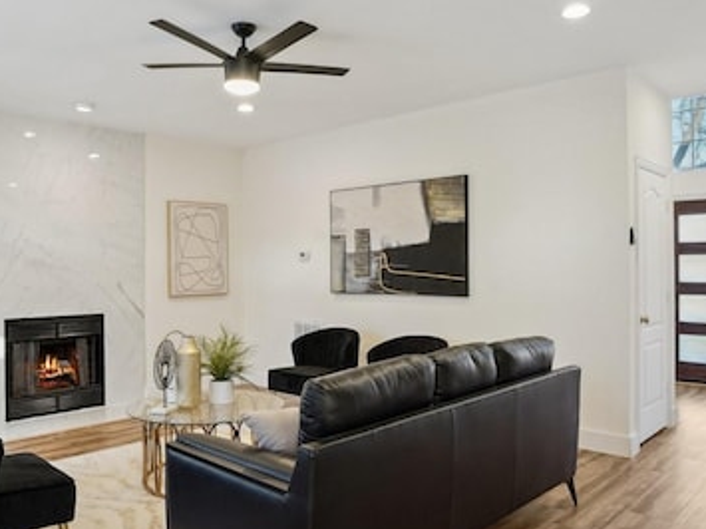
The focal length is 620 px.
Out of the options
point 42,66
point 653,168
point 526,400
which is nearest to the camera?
point 526,400

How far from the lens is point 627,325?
14.9 ft

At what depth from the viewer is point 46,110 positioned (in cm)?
518

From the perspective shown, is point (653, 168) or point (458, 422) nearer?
point (458, 422)

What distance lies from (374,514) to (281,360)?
15.4ft

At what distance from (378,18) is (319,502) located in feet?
8.81

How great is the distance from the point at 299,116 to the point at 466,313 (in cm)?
237

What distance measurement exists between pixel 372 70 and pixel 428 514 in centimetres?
311

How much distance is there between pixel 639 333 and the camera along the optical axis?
15.5 feet

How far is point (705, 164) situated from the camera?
23.6 feet

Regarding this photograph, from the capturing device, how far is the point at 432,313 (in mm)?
5549

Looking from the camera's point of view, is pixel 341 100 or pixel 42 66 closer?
pixel 42 66

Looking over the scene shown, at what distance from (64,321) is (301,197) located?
8.83ft

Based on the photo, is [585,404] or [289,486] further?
[585,404]

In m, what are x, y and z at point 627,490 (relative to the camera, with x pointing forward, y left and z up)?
(3.90, -1.68, -1.39)

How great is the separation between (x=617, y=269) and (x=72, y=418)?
4.77 m

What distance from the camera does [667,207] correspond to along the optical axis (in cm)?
544

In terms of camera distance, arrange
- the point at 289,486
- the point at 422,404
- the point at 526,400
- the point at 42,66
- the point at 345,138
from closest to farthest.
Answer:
the point at 289,486, the point at 422,404, the point at 526,400, the point at 42,66, the point at 345,138

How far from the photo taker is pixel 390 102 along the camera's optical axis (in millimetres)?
5371

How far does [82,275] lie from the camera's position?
5.68m

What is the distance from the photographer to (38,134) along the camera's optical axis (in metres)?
5.41

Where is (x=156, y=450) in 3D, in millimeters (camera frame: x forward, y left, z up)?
(3877, 1284, -1209)

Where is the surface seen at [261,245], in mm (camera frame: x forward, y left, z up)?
(7029, 1069, 211)
